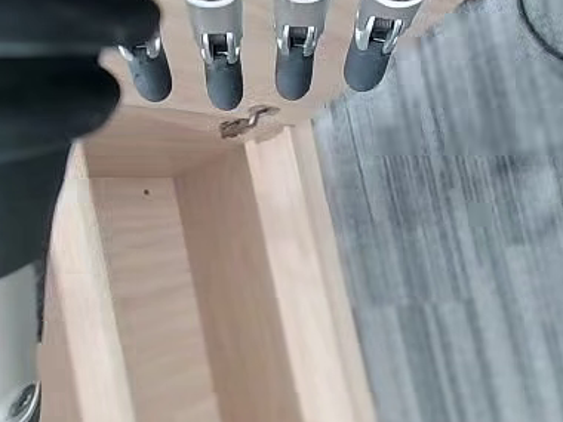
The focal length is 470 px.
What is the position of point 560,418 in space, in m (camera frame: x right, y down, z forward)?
(0.349, 0.262, 0.655)

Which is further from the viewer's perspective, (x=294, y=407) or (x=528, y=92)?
(x=294, y=407)

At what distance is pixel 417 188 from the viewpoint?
2.420ft

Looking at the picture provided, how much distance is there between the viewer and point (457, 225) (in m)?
0.710

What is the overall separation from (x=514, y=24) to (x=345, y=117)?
258 mm

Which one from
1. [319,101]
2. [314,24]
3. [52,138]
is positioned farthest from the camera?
[319,101]

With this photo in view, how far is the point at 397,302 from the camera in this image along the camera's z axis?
774 mm

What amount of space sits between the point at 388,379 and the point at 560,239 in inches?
13.10

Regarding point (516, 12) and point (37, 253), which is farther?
point (516, 12)

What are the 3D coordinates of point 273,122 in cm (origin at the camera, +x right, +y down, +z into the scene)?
(-1.4, -14.4, 75.4)

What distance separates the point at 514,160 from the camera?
2.154 ft

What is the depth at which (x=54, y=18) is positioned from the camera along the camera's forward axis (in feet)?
0.147

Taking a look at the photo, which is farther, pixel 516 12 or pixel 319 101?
pixel 319 101

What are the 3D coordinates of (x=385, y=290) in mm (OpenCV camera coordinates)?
(163, 127, 782)

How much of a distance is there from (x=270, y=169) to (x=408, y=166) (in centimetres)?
22.1

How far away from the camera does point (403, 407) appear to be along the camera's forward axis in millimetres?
783

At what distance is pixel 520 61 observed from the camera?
0.642m

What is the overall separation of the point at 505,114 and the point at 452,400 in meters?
0.414

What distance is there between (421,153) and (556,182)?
169 millimetres

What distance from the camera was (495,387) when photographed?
700mm

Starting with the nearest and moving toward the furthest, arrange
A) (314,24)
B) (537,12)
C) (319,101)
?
(314,24) → (537,12) → (319,101)

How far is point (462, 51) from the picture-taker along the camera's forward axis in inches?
26.75

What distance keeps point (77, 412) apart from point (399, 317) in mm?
493
